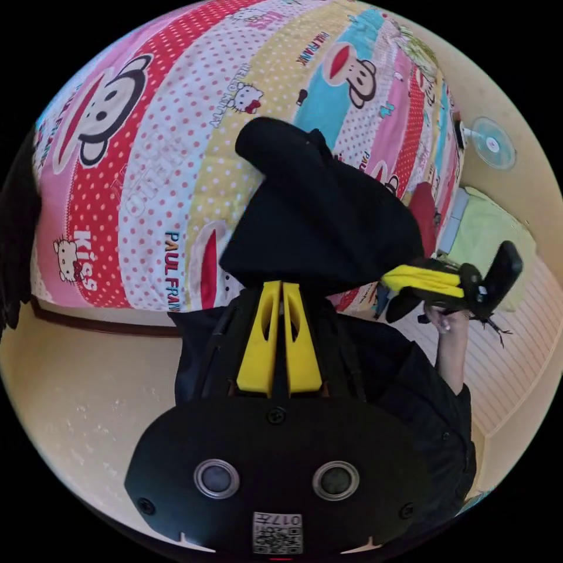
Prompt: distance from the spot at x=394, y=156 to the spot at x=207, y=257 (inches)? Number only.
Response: 20.2

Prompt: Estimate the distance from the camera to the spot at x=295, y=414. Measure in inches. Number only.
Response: 1.8

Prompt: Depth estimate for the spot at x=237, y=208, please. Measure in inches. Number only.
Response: 8.8

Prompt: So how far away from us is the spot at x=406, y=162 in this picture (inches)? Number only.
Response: 12.5

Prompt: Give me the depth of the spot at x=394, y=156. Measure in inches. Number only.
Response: 11.5

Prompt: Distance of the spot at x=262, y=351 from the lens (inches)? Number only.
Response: 2.9

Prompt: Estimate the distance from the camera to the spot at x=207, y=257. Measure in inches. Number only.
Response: 9.4

